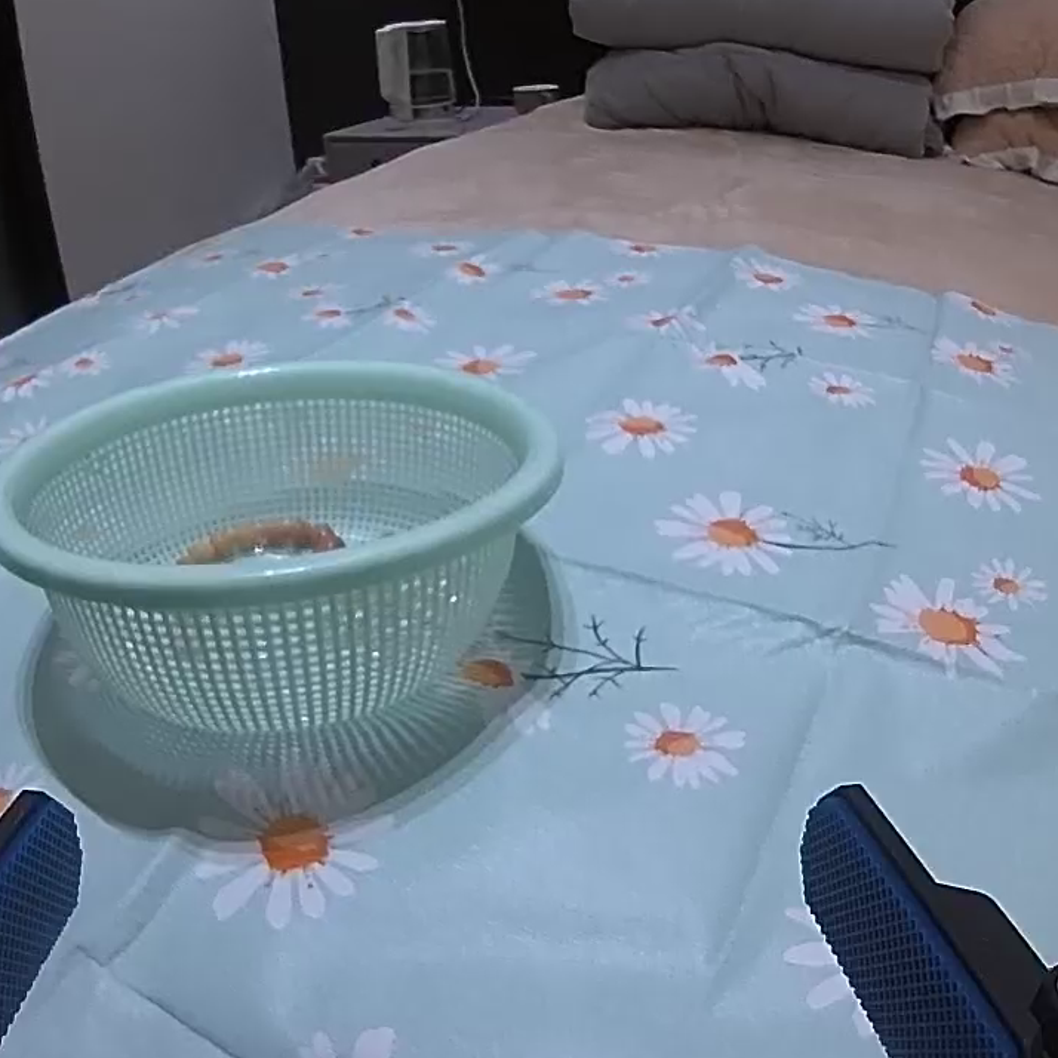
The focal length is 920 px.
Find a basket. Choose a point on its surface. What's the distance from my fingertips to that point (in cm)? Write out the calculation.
Where the fingertips would meet: at (436, 796), depth ≈ 12.9 cm
Basket: at (427, 470), depth ≈ 39.7 cm
Forward = object depth - fingertip depth = 39.7 - 12.9 = 26.8 cm
Right of the fingertips ≈ -0.2 cm
Down from the fingertips ≈ -6.9 cm
Distance = sqrt(forward^2 + right^2 + down^2) = sqrt(26.8^2 + (-0.2)^2 + (-6.9)^2) = 27.7 cm
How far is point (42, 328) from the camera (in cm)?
73.7
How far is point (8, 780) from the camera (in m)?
0.297
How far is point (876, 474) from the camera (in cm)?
40.9
